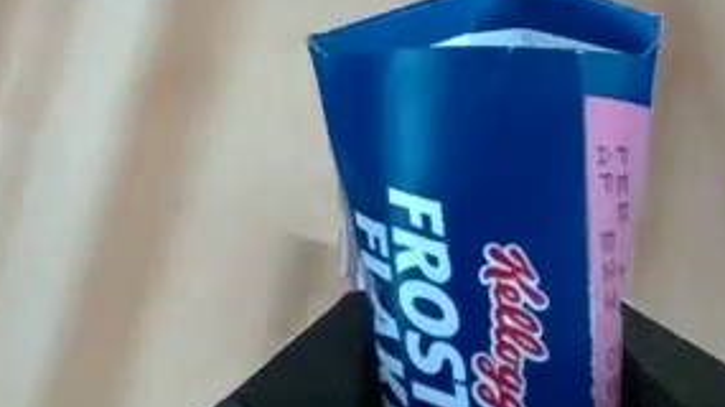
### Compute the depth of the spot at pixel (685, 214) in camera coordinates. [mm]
~377 mm

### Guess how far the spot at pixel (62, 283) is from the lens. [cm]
~37.3 cm

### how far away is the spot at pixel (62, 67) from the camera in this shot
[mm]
~377 mm

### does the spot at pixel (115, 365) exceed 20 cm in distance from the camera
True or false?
true

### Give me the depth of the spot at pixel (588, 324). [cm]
~7.6 cm

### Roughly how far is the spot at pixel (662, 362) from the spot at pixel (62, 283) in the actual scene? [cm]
~33.5 cm

